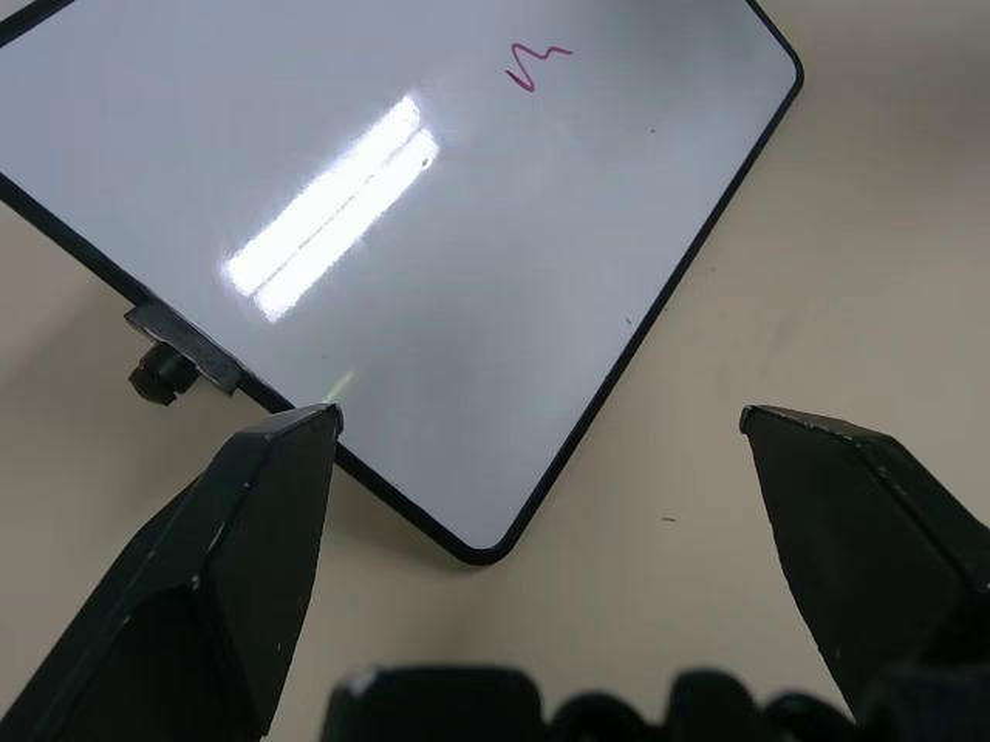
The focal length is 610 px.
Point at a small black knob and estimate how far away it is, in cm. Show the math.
Location: (155, 374)
Edges: (141, 396), (182, 356)
Size in pixels = √((182 - 141)² + (396 - 356)²) = 57 px
Real size ≈ 1.3 cm
Distance from the camera = focal length × real size / size in pixels = 610 × 1.3 / 57 = 13.9 cm
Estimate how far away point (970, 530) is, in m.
0.063
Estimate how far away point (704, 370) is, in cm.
20.4
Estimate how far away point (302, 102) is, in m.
0.166
